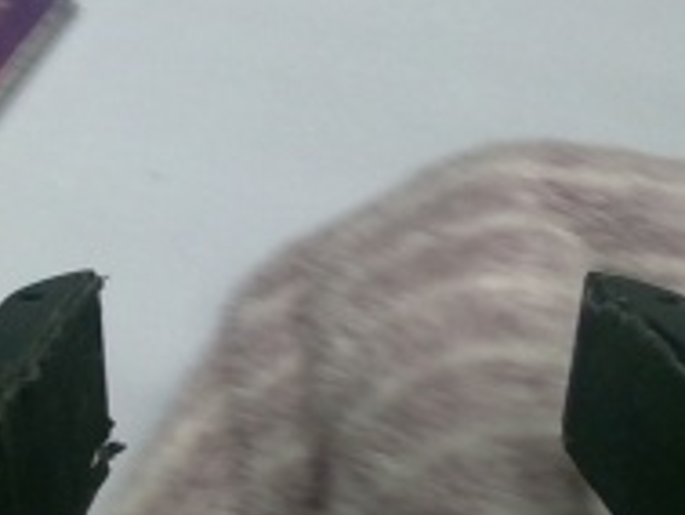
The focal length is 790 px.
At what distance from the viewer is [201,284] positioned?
7.80 inches

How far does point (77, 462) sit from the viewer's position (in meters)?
0.08

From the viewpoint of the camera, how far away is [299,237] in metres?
0.21

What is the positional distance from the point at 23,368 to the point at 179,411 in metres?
0.09

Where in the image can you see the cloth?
(451,466)

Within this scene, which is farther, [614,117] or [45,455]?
[614,117]

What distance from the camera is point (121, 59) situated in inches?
9.90

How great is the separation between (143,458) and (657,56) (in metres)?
0.22

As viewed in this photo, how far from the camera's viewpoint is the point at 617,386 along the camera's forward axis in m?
0.09

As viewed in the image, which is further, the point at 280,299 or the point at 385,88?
the point at 385,88

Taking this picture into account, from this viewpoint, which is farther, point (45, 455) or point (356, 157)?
point (356, 157)

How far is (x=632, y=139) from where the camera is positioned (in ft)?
0.83

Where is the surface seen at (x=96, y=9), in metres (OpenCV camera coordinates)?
(-0.084, -0.085, 0.267)

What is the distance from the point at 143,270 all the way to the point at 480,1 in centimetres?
16.6

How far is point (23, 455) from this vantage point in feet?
0.23

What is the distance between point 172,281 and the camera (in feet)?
0.65

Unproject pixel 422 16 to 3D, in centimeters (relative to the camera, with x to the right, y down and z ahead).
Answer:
(2.7, -8.4, 28.4)

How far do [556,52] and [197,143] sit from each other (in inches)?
5.08
